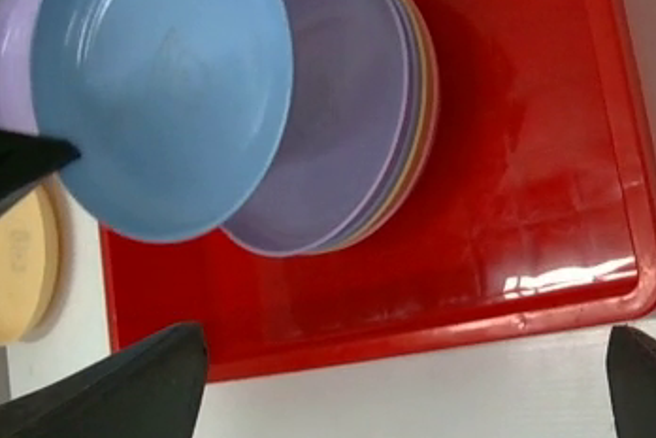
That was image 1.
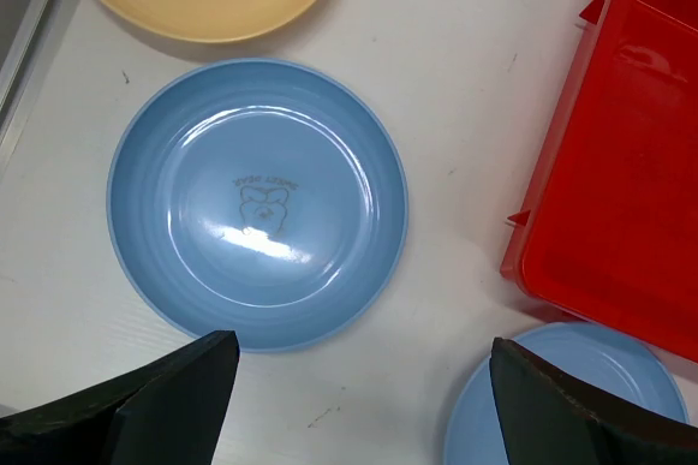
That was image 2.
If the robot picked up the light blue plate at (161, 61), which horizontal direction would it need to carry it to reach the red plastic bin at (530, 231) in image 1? Right.
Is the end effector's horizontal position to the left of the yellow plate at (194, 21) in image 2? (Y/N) N.
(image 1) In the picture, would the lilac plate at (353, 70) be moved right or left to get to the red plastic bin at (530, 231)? Right.
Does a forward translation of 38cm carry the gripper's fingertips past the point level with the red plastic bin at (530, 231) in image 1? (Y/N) Y.
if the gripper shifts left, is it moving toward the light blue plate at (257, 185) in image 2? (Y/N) Y.
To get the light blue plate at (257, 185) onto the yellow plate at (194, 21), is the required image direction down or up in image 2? Up.
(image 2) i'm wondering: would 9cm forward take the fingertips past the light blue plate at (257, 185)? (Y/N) N.
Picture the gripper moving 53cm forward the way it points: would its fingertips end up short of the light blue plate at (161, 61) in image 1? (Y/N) N.
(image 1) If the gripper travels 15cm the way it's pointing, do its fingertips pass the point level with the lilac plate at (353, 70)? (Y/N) N.
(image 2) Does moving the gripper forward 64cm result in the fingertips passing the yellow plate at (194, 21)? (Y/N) Y.
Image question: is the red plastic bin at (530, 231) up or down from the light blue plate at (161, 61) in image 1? Down.
